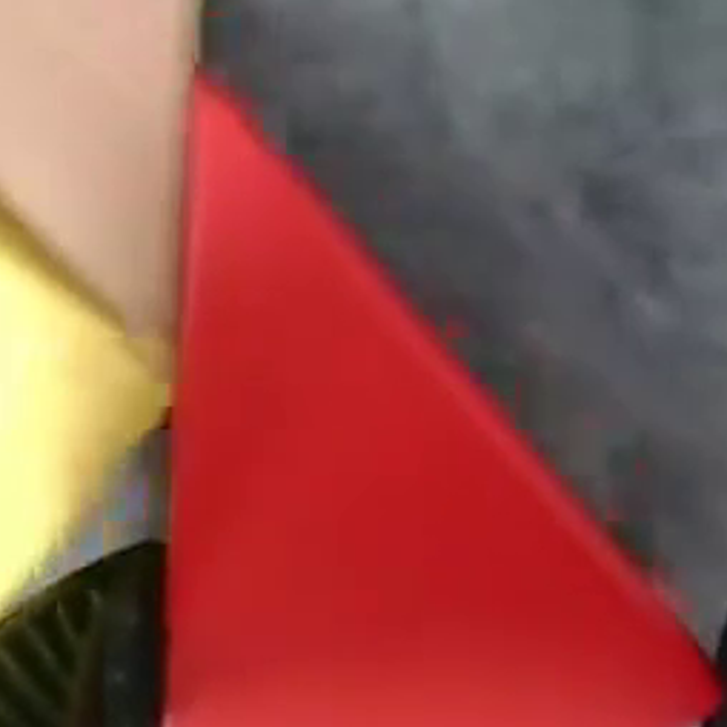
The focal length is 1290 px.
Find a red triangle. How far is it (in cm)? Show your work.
Position in the image: (422, 656)
Edges: (169, 577), (661, 598)
Apparent size = sqrt((661 - 169)^2 + (598 - 577)^2) = 492 px
Real size: about 4.3 cm
Depth = focal length * real size / apparent size = 1290 * 4.3 / 492 = 11.3 cm
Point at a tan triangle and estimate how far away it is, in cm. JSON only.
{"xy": [35, 38], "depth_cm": 10.1}
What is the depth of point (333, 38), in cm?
10.8
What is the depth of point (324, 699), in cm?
11.6
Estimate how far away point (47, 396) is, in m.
0.111
